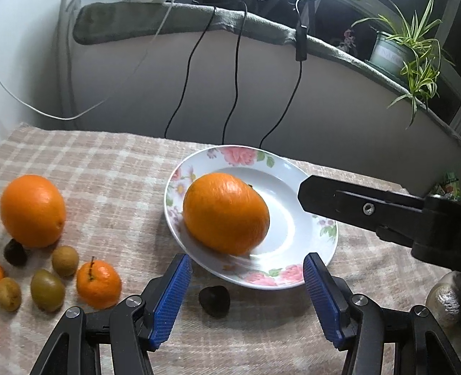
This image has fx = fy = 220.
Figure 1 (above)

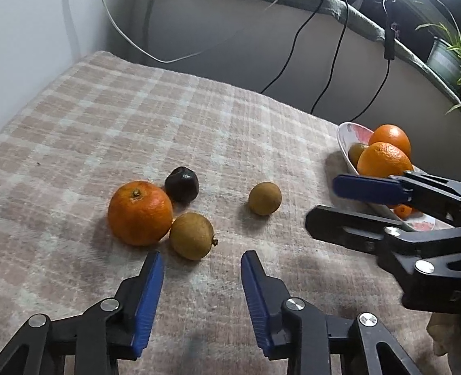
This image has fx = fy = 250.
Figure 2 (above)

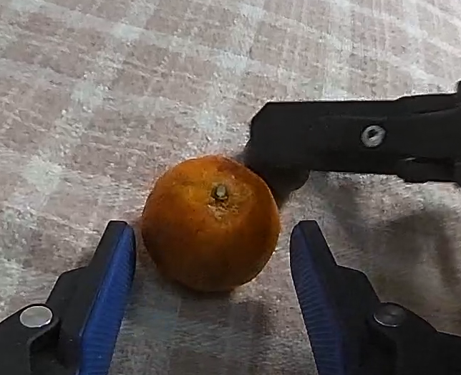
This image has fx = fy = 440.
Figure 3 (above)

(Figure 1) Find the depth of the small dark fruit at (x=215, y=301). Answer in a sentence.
The small dark fruit at (x=215, y=301) is at a depth of 15.3 cm.

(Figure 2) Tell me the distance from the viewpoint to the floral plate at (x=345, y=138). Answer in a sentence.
The floral plate at (x=345, y=138) is at a depth of 28.8 cm.

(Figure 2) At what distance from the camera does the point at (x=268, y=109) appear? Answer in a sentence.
The z-distance from the camera to the point at (x=268, y=109) is 31.1 cm.

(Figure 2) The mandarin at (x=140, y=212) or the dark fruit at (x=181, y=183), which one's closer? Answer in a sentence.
Looking at the dark fruit at (x=181, y=183) and the mandarin at (x=140, y=212), what sits nearer the lens is the mandarin.

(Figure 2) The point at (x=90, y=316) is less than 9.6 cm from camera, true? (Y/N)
Y

